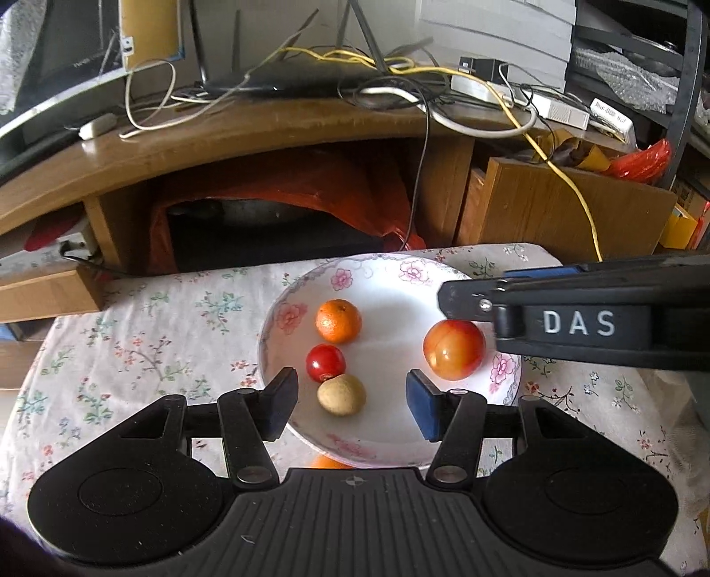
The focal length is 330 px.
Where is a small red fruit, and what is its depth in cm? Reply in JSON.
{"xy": [325, 363], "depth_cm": 21.0}
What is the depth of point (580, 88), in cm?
52.8
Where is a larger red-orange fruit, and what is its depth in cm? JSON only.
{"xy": [453, 349], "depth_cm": 20.5}
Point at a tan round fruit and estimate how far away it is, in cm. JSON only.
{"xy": [342, 394], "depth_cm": 19.3}
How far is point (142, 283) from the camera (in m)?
0.30
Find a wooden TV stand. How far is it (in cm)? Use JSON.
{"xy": [266, 129], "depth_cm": 24.2}
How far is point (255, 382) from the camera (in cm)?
23.1
